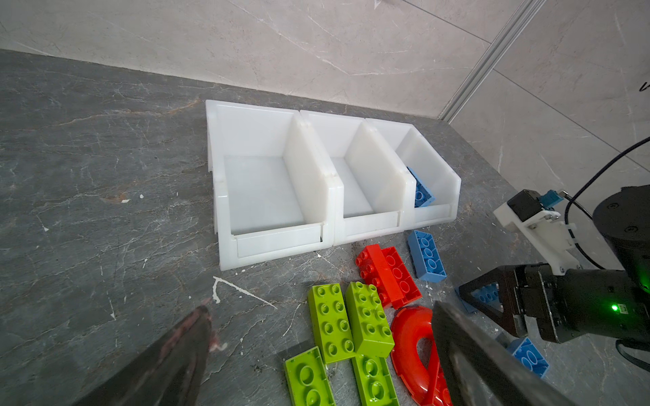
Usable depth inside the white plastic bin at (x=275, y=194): 7.7 cm
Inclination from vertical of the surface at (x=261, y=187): 87°
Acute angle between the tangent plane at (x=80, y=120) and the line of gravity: 90°
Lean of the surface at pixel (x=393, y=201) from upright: 1°
